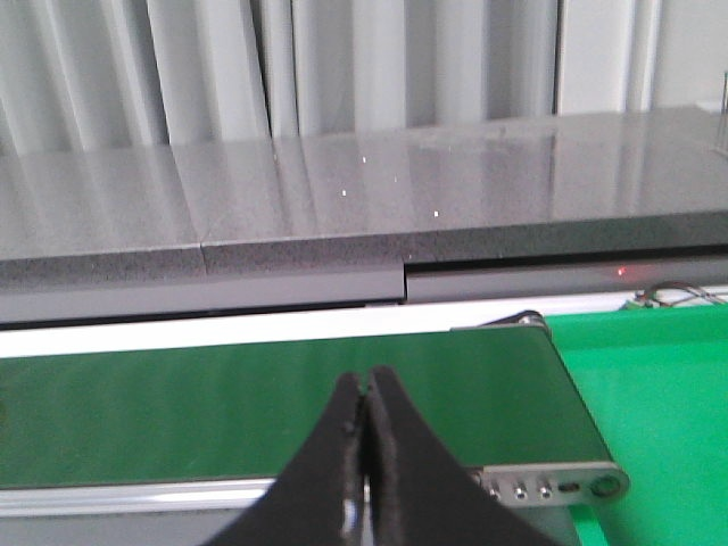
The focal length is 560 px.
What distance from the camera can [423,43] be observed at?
1179 mm

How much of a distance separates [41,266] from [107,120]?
72.1 cm

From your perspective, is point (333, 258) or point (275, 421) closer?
point (275, 421)

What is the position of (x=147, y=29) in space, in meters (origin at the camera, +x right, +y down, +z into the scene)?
(-0.441, -0.477, 1.169)

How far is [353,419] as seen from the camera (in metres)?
0.09

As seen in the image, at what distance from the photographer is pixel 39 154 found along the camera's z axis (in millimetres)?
1209

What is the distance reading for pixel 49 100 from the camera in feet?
4.08

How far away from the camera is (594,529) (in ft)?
1.06

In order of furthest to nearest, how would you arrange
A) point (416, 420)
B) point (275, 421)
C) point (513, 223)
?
point (513, 223)
point (275, 421)
point (416, 420)

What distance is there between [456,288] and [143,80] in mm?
889

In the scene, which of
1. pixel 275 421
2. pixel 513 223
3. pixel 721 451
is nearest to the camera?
pixel 275 421

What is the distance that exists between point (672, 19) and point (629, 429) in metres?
0.97

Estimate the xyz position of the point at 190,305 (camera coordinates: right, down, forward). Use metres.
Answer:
(-0.202, 0.054, 0.666)

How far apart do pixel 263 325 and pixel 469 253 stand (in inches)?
9.68

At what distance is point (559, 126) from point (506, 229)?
54.3cm

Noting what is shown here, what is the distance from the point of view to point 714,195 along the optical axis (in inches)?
24.90

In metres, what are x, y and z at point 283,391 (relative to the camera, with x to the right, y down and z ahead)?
(-0.055, 0.095, 0.402)

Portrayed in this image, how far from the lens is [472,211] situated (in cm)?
65.0

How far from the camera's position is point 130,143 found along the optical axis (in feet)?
4.16

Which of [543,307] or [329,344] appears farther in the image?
[543,307]

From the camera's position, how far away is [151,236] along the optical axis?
2.173 ft

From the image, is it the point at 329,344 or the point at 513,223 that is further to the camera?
the point at 513,223

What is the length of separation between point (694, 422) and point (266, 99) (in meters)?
1.02
